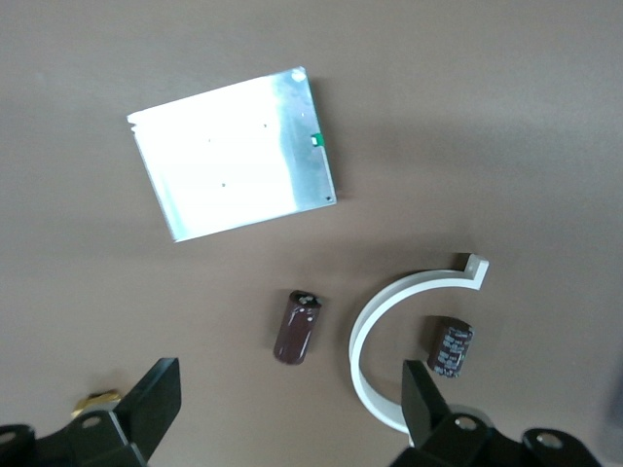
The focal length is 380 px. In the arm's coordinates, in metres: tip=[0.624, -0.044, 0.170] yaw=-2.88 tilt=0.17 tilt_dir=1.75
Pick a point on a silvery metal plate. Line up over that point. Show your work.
Silvery metal plate: at (235, 156)
Where the gripper would land: (305, 255)
Offset right in the image ~ -0.048 m
Offset up in the image ~ 0.089 m
Image right, in the arm's axes = (cos(yaw), sin(yaw)) = (cos(-2.88), sin(-2.88)) = (-0.966, -0.259)
Image up, in the arm's axes = (-sin(yaw), cos(yaw)) = (0.259, -0.966)
Move = offset right * image right + offset up * image up = -0.048 * (-0.966, -0.259) + 0.089 * (0.259, -0.966) = (0.069, -0.074) m
Target = tip + move = (0.624, -0.044) + (0.069, -0.074) = (0.693, -0.118) m
Distance to move = sqrt(0.069**2 + (-0.074)**2) = 0.101 m
Lined up already (within 0.02 m)? 0.101 >= 0.02, so no
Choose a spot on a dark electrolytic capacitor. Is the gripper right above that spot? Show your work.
Dark electrolytic capacitor: at (304, 305)
Where the gripper would land: (305, 255)
Offset right in the image ~ -0.002 m
Offset up in the image ~ -0.037 m
Image right, in the arm's axes = (cos(yaw), sin(yaw)) = (cos(-2.88), sin(-2.88)) = (-0.966, -0.259)
Image up, in the arm's axes = (-sin(yaw), cos(yaw)) = (0.259, -0.966)
Move = offset right * image right + offset up * image up = -0.002 * (-0.966, -0.259) + (-0.037) * (0.259, -0.966) = (-0.008, 0.036) m
Target = tip + move = (0.624, -0.044) + (-0.008, 0.036) = (0.616, -0.008) m
Distance to move = sqrt((-0.008)**2 + 0.036**2) = 0.037 m
Lined up (within 0.02 m)? 0.037 >= 0.02, so no
